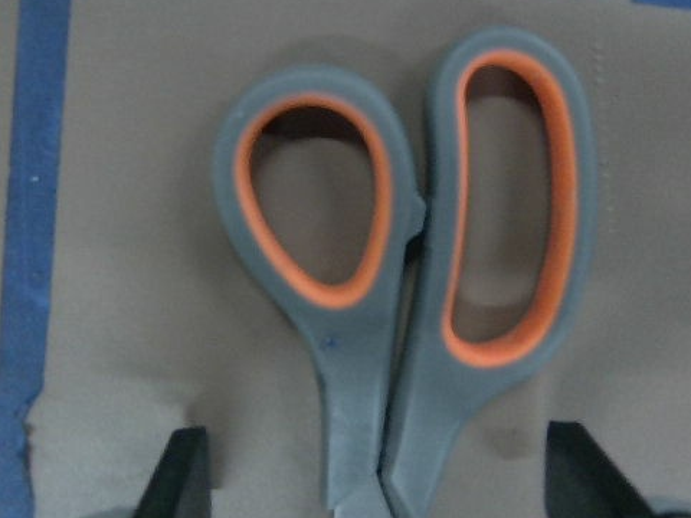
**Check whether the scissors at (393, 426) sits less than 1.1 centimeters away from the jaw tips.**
Nope.

